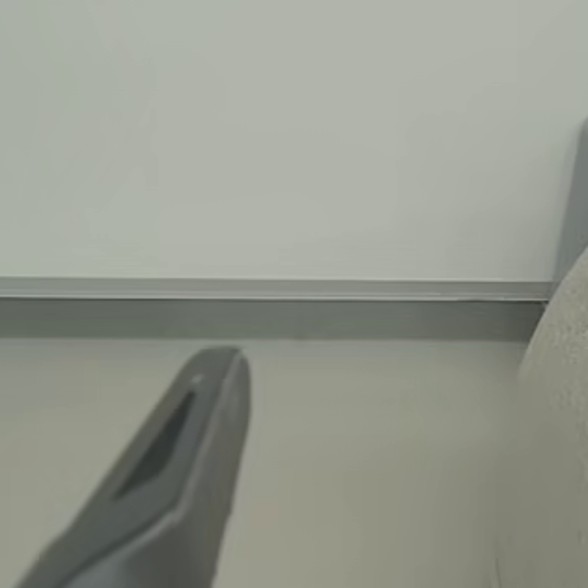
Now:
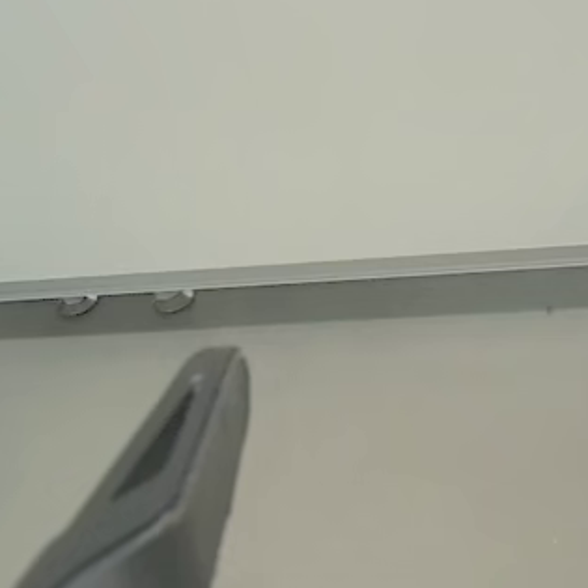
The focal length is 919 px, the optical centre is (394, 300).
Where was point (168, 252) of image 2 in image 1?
out of view
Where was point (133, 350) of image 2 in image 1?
out of view
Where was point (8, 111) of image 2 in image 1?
out of view
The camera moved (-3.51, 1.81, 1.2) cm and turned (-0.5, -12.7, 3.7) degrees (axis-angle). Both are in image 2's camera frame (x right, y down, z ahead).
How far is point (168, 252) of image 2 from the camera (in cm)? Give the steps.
Match in image 1: out of view, so can't triangulate
Depth ≈ 75.3 cm
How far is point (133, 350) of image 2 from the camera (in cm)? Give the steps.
Match in image 1: out of view, so can't triangulate
Depth ≈ 82.0 cm
